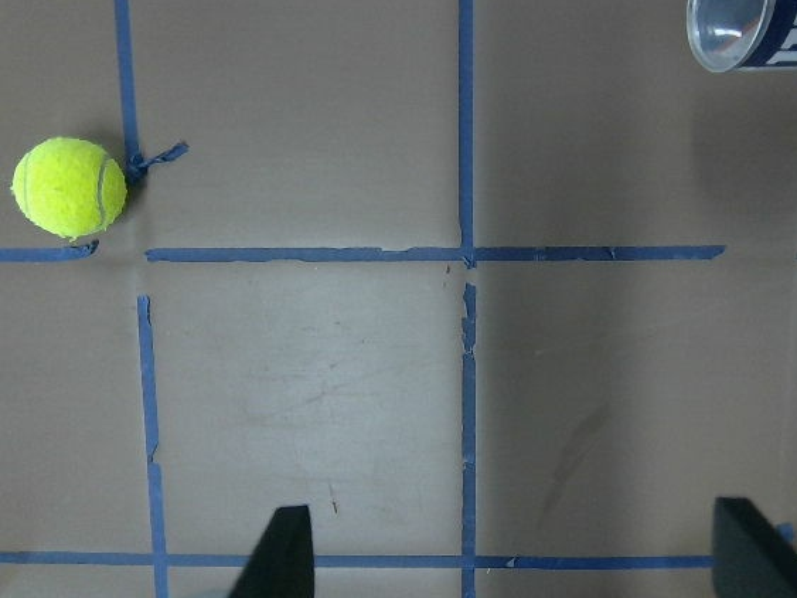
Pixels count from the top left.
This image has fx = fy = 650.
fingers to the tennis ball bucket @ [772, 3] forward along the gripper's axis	16.8cm.
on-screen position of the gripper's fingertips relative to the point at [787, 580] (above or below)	Above.
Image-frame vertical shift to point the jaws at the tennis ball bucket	Up.
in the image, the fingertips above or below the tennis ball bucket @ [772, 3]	Below.
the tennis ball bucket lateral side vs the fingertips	Right.
